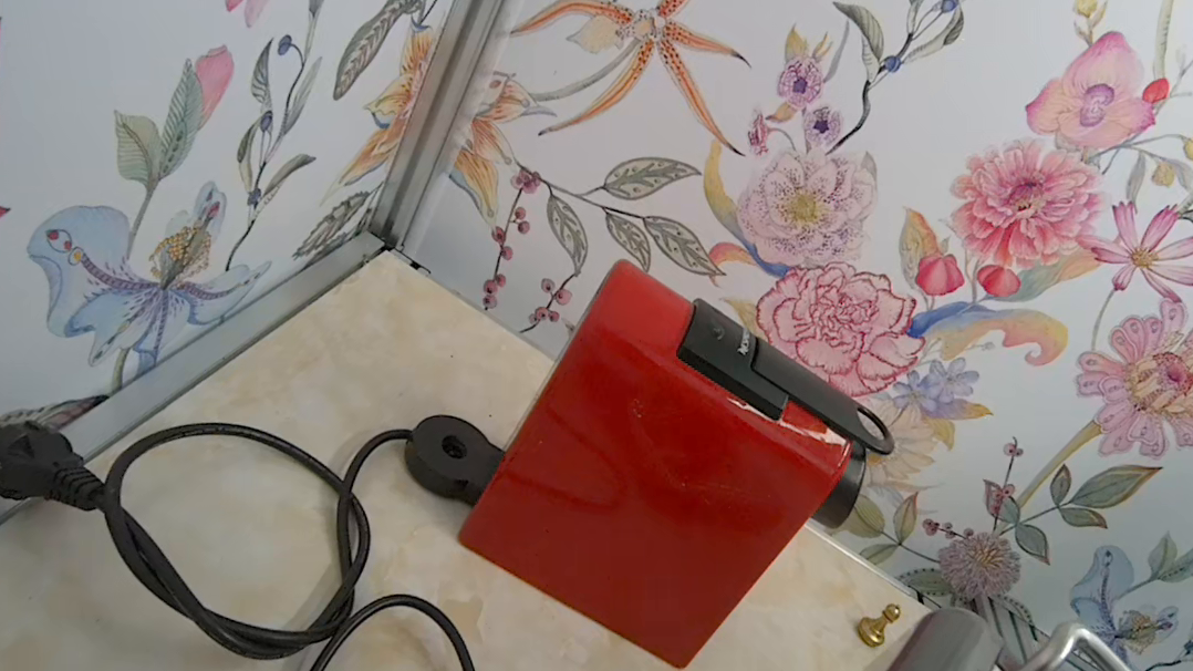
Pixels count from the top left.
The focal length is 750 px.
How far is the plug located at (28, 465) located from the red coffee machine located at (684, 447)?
32.7 centimetres.

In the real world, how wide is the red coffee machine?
17.8 centimetres.

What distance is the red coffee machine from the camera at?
44.8 centimetres.

